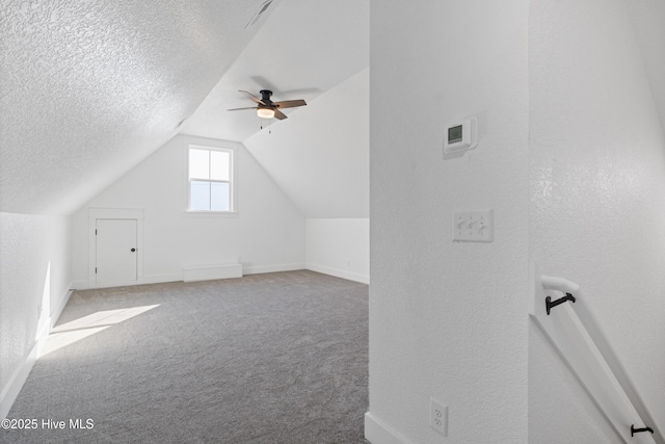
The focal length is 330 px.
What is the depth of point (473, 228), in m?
1.173
